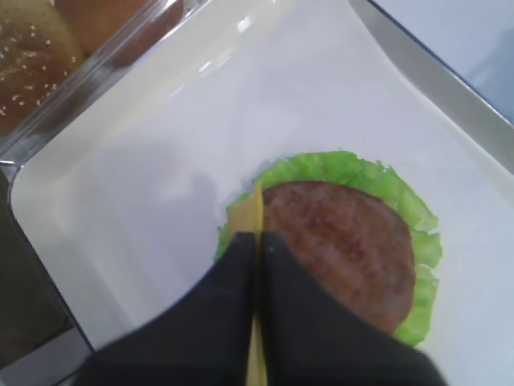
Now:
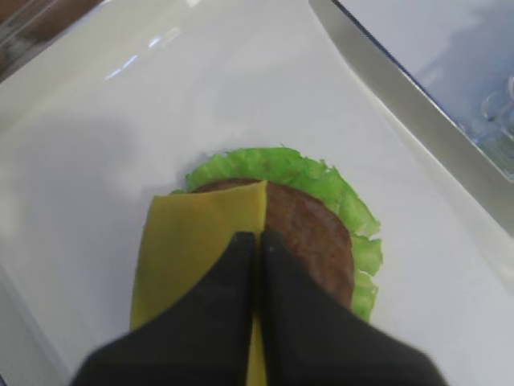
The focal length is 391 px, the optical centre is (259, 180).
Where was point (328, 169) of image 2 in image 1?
[385, 169]
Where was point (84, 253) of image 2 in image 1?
[164, 253]
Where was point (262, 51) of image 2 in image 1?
[315, 63]
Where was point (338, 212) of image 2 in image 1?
[397, 209]
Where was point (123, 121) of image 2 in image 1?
[192, 135]
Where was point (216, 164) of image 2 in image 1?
[279, 169]
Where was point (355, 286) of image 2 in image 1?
[416, 278]
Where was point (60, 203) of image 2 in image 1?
[142, 209]
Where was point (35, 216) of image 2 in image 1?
[121, 222]
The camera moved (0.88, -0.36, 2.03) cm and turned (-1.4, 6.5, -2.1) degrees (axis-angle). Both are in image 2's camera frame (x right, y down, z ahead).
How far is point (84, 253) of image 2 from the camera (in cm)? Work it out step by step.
Same point in image 1: (164, 253)
Lens distortion: small
Corrected for the turn = (164, 253) rotated by (1.4, -6.5, 2.1) degrees = (113, 241)
Disparity in x = 113 − 84 = 29 px
Pixels from centre = 113 − 259 = -146 px
Depth = (focal length × move right − pixels from centre × move ahead) / disparity = (391 × 0.88 − (-146) × 2.03) / 29 = (344.08 − (-296.38)) / 29 = 640.46 / 29 = 22.1 cm
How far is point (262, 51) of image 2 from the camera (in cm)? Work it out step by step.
Same point in image 1: (315, 63)
Lens distortion: small
Corrected for the turn = (315, 63) rotated by (1.4, -6.5, 2.1) degrees = (275, 55)
Disparity in x = 275 − 262 = 13 px
Pixels from centre = 275 − 259 = 16 px
Depth = (focal length × move right − pixels from centre × move ahead) / disparity = (391 × 0.88 − 16 × 2.03) / 13 = (344.08 − 32.48) / 13 = 311.6 / 13 = 24.0 cm
